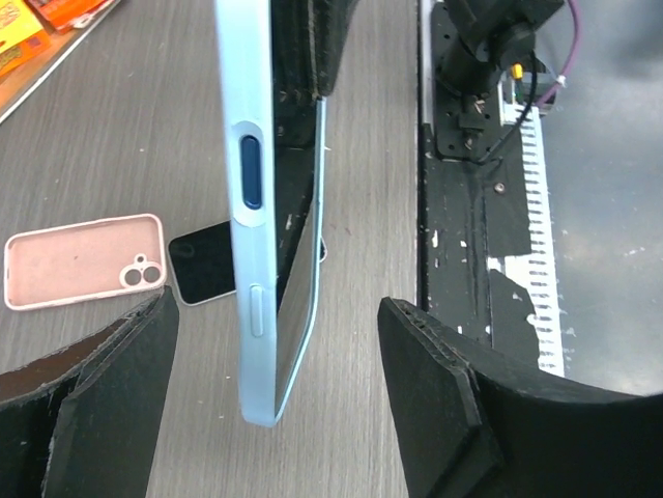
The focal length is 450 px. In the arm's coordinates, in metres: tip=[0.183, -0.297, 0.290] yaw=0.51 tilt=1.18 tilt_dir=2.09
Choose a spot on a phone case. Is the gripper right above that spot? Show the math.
Phone case: at (249, 208)
Where the gripper would land: (279, 305)
Error right in the image ≈ -0.007 m
Error up in the image ≈ 0.016 m
Image right, in the arm's axes = (cos(yaw), sin(yaw)) = (cos(0.51), sin(0.51)) = (0.873, 0.488)
Image up, in the arm's axes = (-sin(yaw), cos(yaw)) = (-0.488, 0.873)
Move = error right × image right + error up × image up = -0.007 × (0.873, 0.488) + 0.016 × (-0.488, 0.873) = (-0.014, 0.011) m
New position = tip + move = (0.183, -0.297) + (-0.014, 0.011) = (0.169, -0.286) m
Length of the move = √((-0.014)² + 0.011²) = 0.018 m
Lined up (within 0.02 m)? 0.018 < 0.02, so yes
